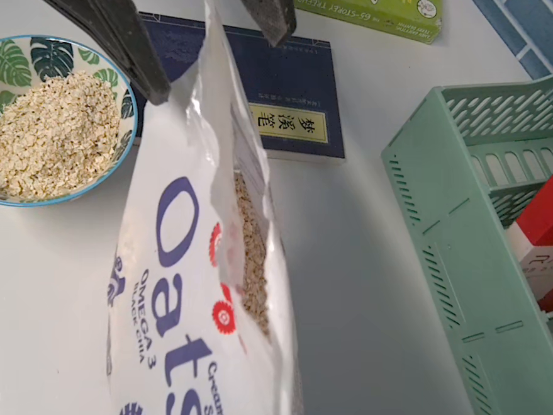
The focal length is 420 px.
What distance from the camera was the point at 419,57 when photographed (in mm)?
477

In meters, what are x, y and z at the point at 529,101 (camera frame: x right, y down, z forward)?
(0.221, -0.087, 0.376)

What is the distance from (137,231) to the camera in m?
0.17

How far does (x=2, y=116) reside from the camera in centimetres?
30.3

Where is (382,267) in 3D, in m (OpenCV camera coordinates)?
(0.087, 0.046, 0.354)

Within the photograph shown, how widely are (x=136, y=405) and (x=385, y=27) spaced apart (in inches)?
17.39

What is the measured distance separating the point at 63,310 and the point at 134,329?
0.15m

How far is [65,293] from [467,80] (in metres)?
0.45

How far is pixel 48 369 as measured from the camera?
10.39 inches

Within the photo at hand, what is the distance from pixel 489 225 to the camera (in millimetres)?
285

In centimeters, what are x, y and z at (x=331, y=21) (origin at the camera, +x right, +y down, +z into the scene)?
(6.0, -19.1, 46.3)

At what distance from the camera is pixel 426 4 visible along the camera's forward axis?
470mm

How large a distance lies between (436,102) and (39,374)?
322 mm

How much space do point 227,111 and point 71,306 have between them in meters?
0.21

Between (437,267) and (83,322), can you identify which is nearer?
(83,322)

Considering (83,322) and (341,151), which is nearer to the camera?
(83,322)

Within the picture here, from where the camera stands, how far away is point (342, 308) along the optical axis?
1.083 ft

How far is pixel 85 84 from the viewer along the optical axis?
300mm

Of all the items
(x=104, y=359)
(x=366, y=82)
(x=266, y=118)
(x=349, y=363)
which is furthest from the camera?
(x=366, y=82)

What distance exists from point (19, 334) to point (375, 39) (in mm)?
421

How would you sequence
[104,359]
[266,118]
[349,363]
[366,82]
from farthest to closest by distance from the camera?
[366,82], [266,118], [349,363], [104,359]

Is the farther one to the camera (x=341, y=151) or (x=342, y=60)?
(x=342, y=60)

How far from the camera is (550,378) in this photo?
256 mm
